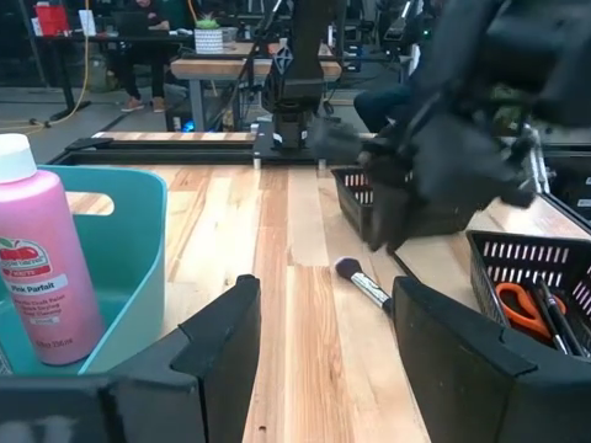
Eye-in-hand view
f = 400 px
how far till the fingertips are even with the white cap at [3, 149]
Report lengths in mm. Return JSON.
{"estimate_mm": 135}
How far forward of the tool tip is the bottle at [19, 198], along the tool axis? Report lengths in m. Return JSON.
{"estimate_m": 0.127}
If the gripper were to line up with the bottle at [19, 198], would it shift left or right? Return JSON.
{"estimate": "left"}
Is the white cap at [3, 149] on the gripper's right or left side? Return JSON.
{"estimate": "left"}
